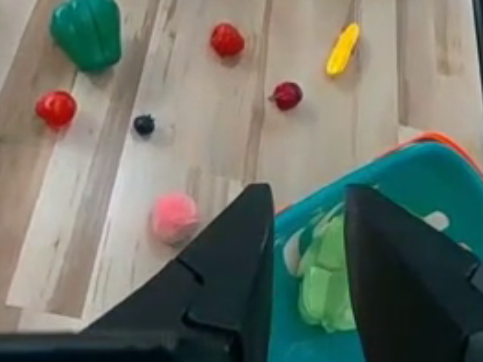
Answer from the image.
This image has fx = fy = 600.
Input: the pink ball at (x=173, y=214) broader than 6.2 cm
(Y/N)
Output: N
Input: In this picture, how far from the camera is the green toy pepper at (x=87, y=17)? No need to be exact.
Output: Around 40 cm
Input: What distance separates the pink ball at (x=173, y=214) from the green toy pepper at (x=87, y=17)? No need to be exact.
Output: Around 14 cm
